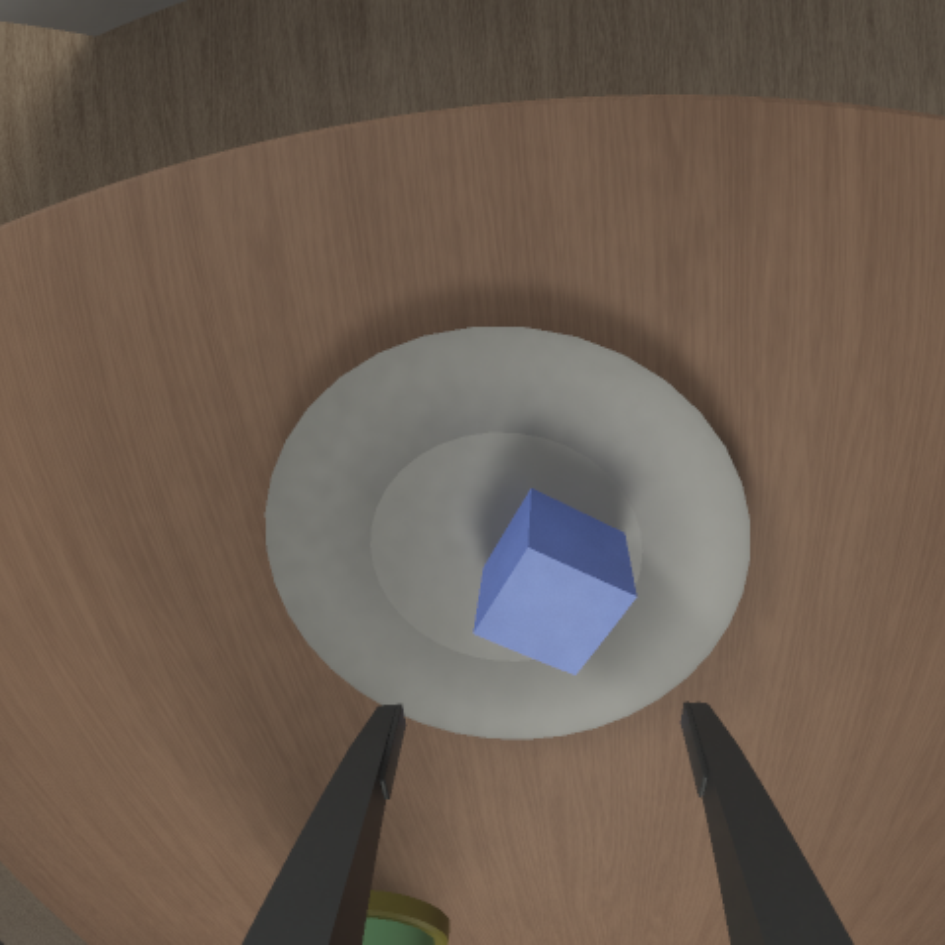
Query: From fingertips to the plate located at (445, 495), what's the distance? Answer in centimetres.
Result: 12.0 cm
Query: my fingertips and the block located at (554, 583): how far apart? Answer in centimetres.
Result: 7.4 cm
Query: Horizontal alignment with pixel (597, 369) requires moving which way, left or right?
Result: right
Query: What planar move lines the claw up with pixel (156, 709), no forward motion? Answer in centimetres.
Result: left by 22.4 cm, down by 14.2 cm
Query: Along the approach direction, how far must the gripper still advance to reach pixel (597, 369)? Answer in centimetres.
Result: 10.1 cm
